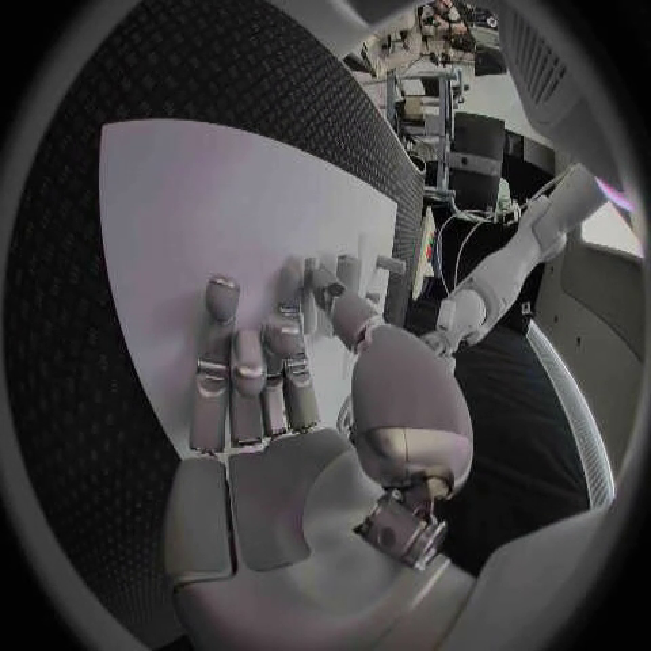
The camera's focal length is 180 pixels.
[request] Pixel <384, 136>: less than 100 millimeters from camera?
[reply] No.
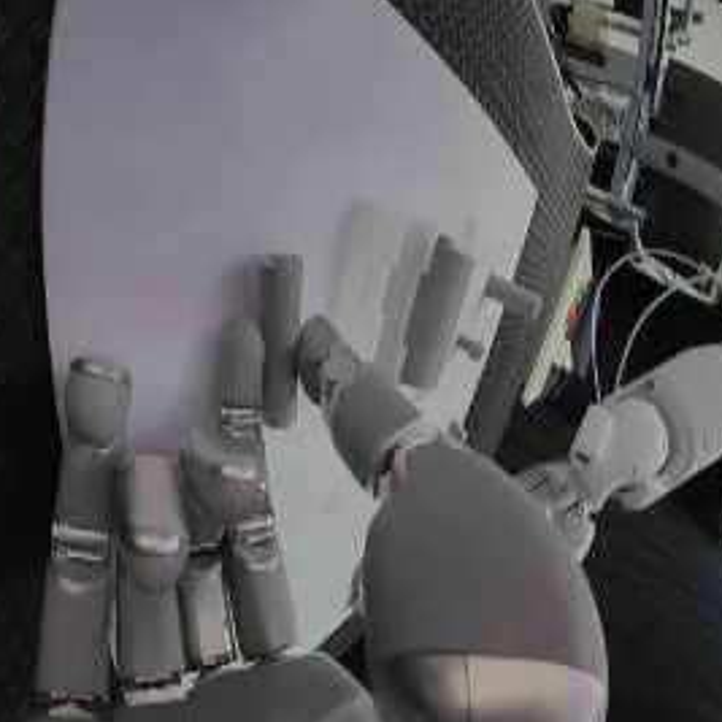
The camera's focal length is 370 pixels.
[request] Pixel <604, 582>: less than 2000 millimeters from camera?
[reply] Yes.
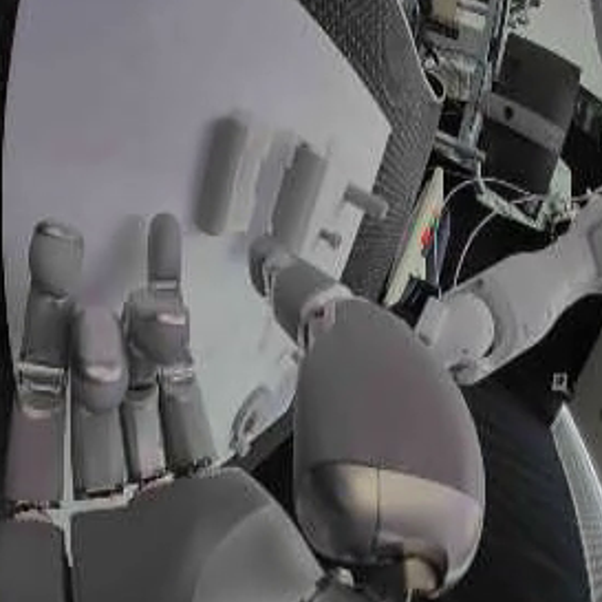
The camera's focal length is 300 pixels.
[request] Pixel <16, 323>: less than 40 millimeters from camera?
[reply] No.
